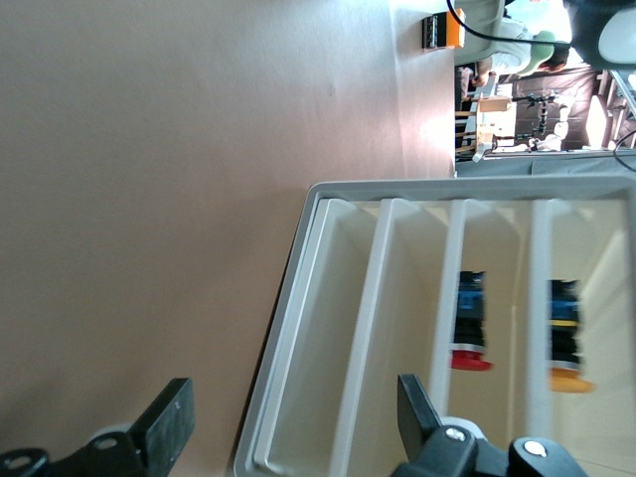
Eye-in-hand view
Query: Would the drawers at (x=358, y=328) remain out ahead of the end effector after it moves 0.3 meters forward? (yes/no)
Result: no
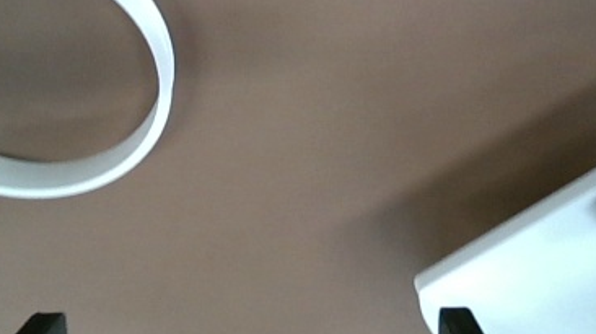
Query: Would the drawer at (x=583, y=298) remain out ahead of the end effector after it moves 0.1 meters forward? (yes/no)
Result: yes
